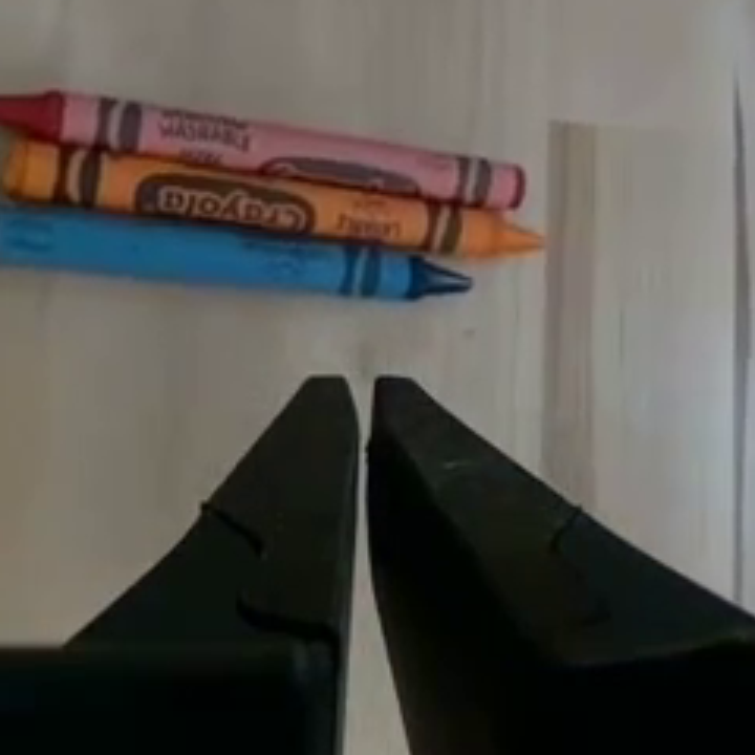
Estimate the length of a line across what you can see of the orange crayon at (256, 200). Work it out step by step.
True size ≈ 9.0 cm
Edge pixels: (8, 168), (538, 237)
Size in pixels = sqrt((538 - 8)^2 + (237 - 168)^2) = 534 px
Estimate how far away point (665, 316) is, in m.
0.19
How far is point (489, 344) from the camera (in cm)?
17.9
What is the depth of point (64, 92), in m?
0.15
